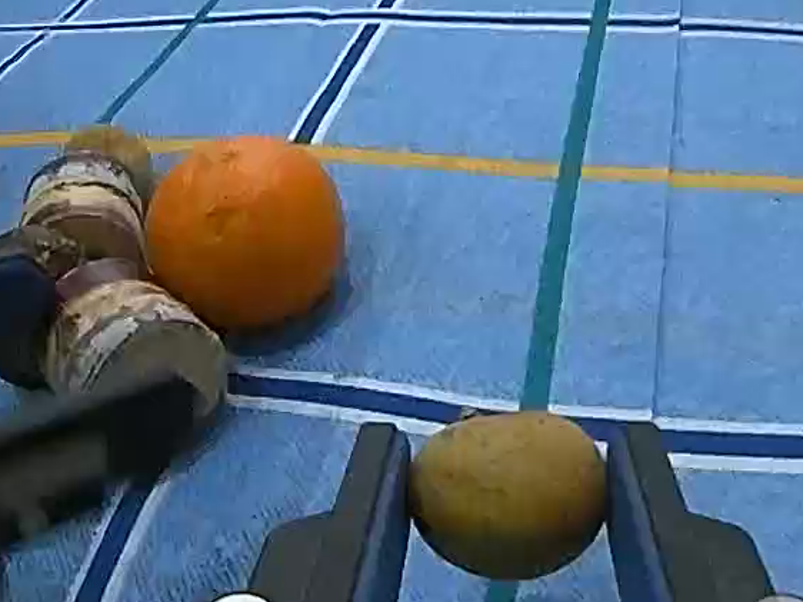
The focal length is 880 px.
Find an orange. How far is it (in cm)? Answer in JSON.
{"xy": [247, 235], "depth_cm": 18.1}
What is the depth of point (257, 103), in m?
0.268
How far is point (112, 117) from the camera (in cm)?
27.3
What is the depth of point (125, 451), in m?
0.124
